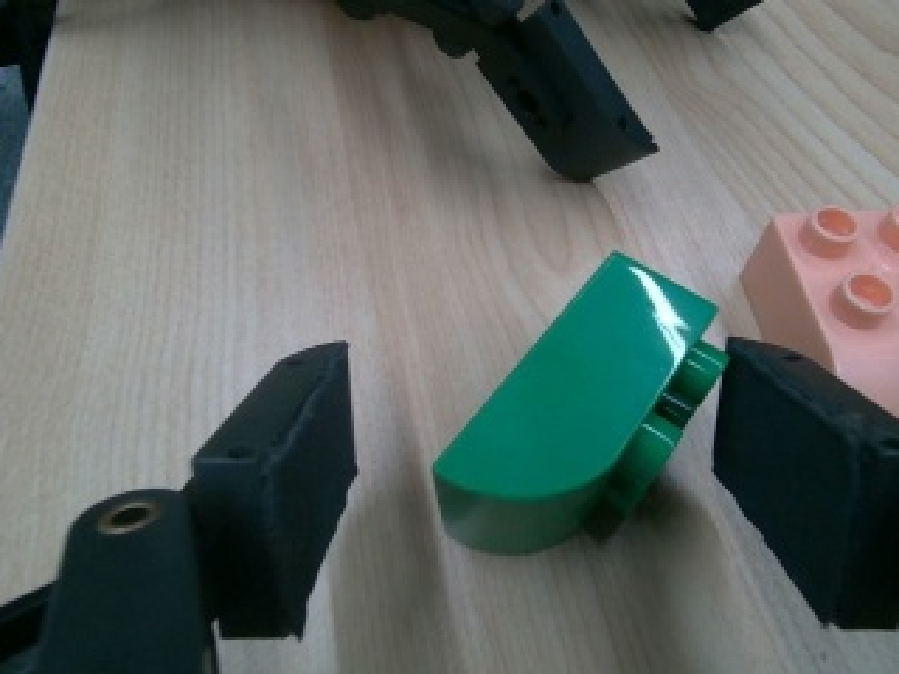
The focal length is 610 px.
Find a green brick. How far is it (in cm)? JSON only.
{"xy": [580, 408], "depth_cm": 8.6}
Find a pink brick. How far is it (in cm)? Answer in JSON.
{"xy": [880, 329], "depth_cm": 10.6}
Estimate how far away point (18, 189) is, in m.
0.152
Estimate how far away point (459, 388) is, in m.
0.122
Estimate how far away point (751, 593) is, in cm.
10.2
